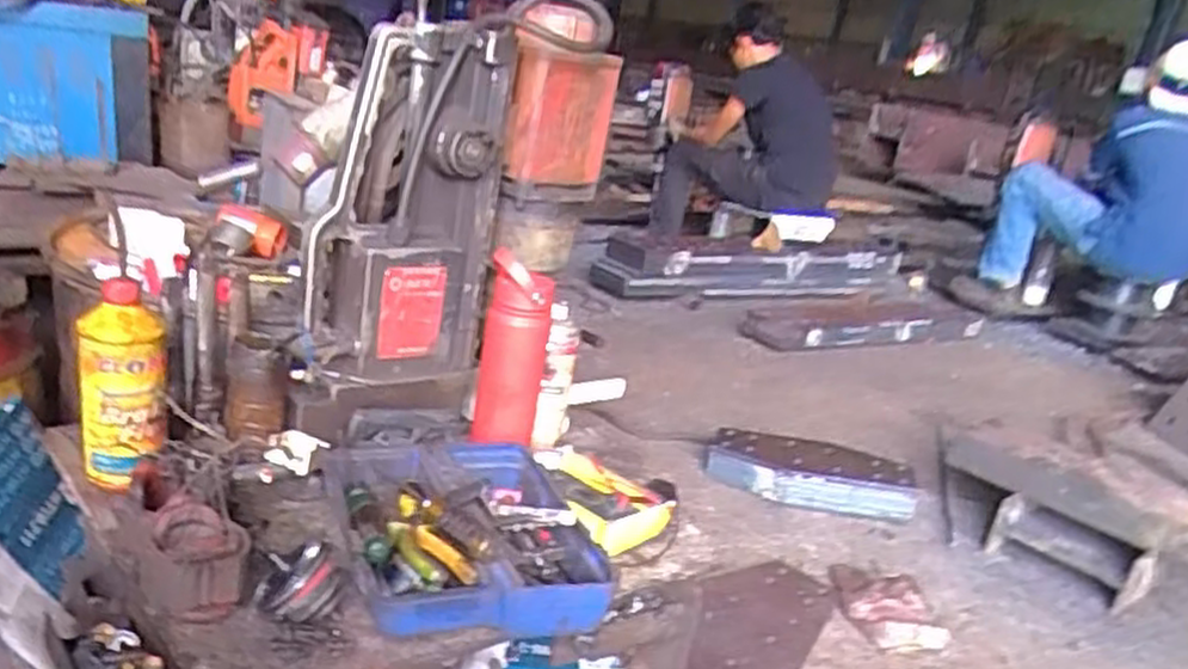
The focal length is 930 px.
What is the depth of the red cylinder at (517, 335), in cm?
112.8
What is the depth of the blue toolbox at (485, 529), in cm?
95.3
